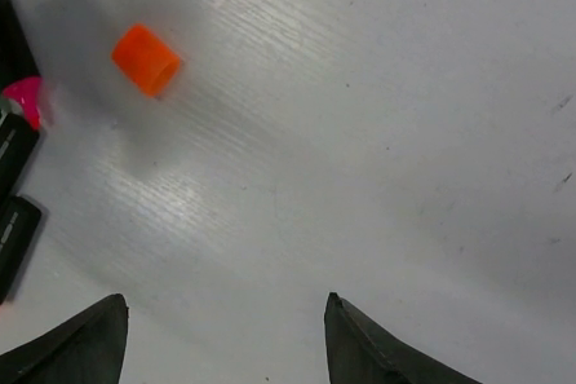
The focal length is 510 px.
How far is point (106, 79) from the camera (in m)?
0.297
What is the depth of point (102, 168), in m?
0.309
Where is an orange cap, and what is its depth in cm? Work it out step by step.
Location: (141, 54)
Opposite edges: (123, 38), (168, 81)
Apparent span = √((168 − 123)² + (81 − 38)²) = 62 px
Actual span ≈ 3.3 cm
Distance from the camera = focal length × actual span ÷ apparent span = 510 × 3.3 ÷ 62 = 27.1 cm
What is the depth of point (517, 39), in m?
0.235
